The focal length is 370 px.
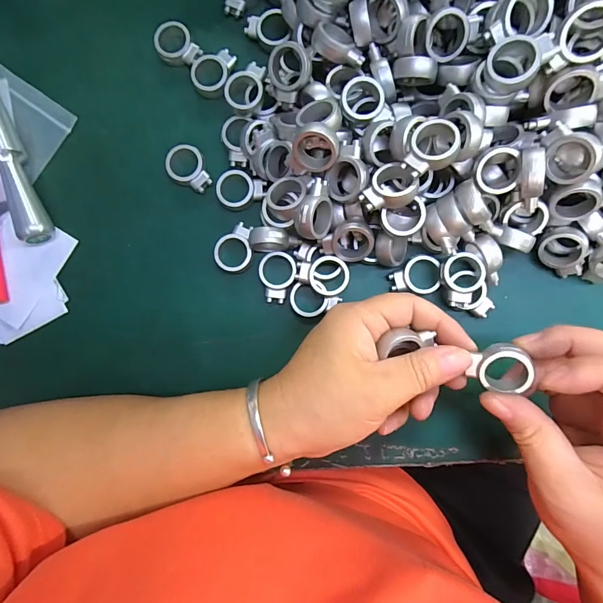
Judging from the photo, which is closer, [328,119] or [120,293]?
[328,119]

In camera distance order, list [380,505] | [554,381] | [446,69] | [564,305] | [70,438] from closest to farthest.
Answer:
[554,381] < [70,438] < [446,69] < [564,305] < [380,505]

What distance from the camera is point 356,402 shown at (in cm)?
18.0

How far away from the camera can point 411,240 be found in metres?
0.248

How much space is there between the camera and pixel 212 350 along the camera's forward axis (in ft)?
0.851

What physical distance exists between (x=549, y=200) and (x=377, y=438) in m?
0.184

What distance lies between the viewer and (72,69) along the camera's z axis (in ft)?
0.894

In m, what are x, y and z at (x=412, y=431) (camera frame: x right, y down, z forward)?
(0.075, 0.087, 0.250)

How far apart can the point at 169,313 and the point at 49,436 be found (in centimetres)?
10.2

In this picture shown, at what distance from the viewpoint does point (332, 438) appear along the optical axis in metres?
0.183

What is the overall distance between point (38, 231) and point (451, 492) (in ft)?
1.330

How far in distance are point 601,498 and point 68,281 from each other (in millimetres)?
335

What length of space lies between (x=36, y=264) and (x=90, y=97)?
0.415 feet

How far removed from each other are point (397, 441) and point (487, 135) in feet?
0.652

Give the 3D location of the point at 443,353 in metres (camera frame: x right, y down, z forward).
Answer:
(0.073, 0.027, 0.192)

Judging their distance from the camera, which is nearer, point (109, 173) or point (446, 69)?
point (446, 69)

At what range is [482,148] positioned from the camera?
0.218 meters

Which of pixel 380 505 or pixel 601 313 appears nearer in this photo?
pixel 601 313

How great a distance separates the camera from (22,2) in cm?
27.3

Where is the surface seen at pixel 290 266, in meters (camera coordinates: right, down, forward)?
(-0.008, -0.024, 0.249)

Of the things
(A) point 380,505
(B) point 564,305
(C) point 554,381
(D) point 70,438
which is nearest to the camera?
(C) point 554,381

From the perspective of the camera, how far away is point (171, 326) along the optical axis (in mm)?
266

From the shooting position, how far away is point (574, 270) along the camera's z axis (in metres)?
0.239
